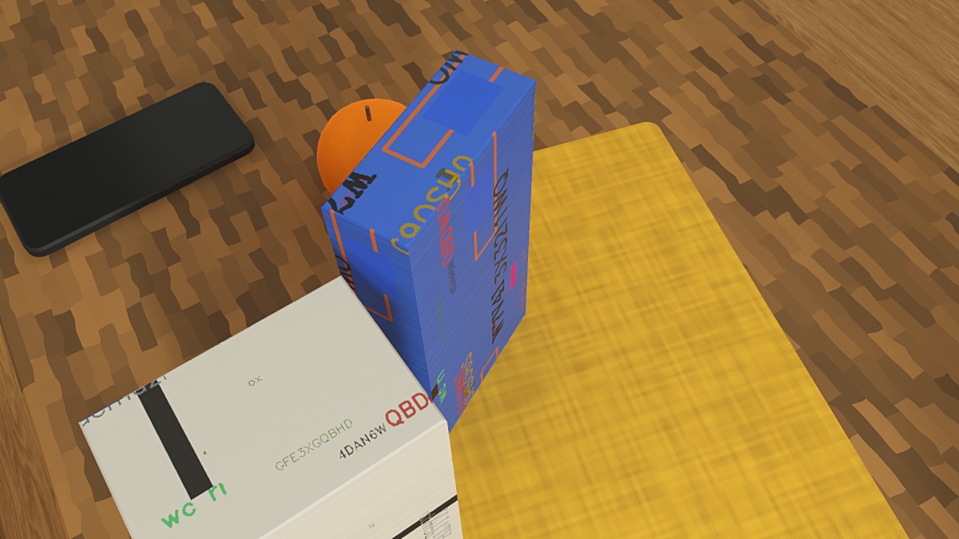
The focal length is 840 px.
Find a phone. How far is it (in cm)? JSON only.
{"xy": [122, 168], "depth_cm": 52.8}
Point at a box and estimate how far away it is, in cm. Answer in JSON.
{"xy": [444, 226], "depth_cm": 30.2}
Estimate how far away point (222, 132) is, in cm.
54.3
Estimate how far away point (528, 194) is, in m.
0.378
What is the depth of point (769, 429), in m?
0.432
